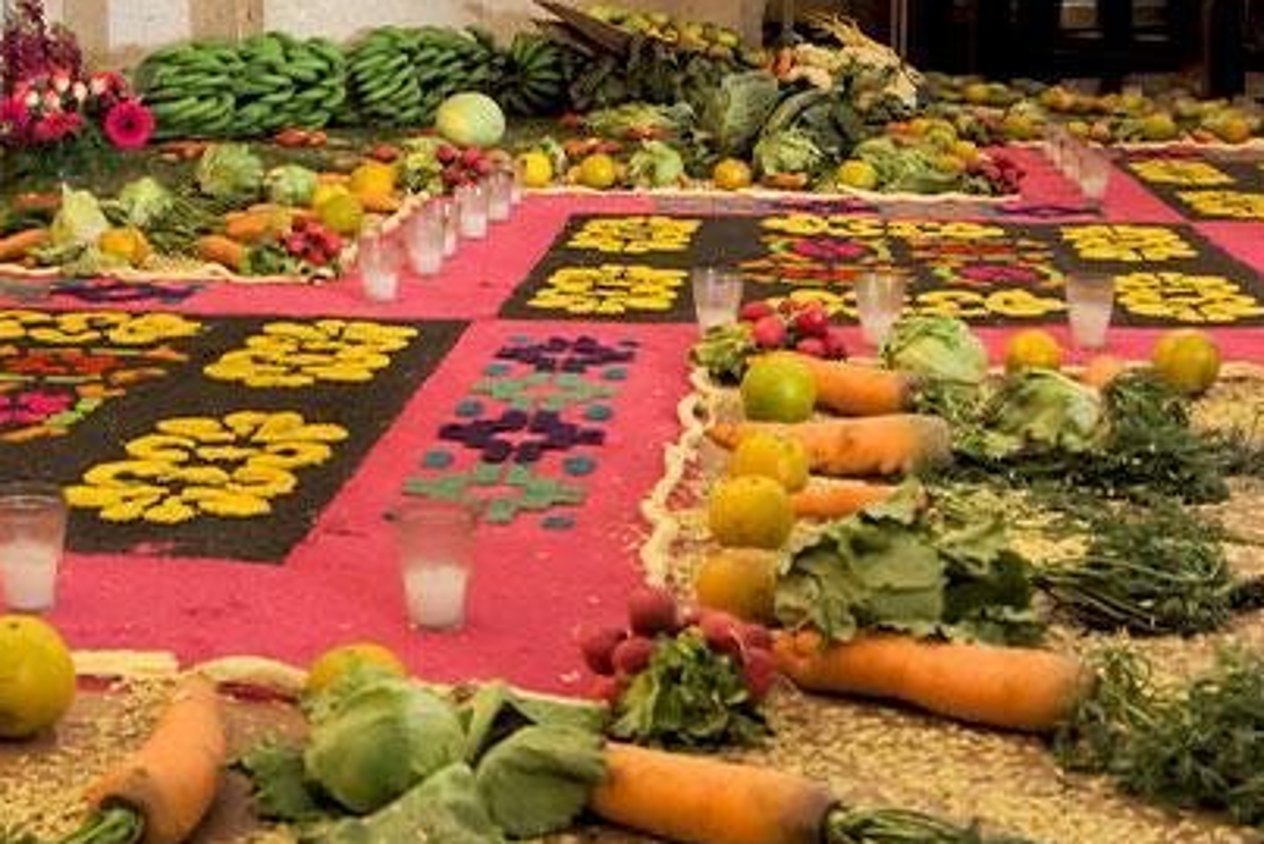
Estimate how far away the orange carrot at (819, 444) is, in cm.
350.4
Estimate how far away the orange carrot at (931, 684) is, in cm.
253.3
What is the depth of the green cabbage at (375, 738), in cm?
224.8
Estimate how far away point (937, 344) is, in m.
3.959
